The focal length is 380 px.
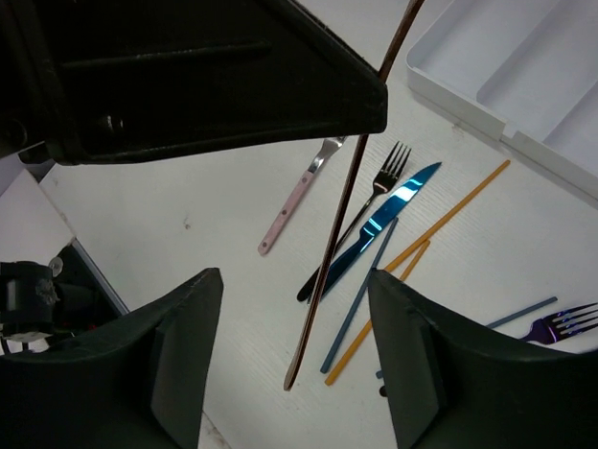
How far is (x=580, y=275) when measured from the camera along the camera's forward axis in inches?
13.97

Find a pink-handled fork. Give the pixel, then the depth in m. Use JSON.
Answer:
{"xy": [298, 199], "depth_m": 0.458}

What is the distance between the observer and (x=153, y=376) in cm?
8.2

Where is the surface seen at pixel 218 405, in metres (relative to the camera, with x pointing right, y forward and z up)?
(-0.093, 0.433, -0.209)

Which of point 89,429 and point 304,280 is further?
point 304,280

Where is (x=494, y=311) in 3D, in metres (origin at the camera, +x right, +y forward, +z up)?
(0.191, 0.370, -0.085)

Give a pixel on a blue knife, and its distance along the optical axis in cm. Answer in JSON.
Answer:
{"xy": [387, 221], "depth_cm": 42.2}

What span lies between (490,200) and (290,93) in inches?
14.22

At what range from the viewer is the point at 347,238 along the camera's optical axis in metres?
0.433

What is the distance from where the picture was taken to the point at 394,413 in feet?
0.369

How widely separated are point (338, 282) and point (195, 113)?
1.141 feet

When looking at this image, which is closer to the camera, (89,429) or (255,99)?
(89,429)

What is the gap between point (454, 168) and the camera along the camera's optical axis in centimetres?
41.4

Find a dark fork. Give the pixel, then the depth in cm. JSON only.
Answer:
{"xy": [378, 194], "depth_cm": 43.3}

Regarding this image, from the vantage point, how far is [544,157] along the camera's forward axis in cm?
37.1

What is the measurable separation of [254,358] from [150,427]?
37.0 cm

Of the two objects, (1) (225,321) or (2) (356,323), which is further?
(1) (225,321)

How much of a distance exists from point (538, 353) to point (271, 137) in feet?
0.248

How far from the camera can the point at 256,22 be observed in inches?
3.46

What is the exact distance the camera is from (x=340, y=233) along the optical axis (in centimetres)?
43.8
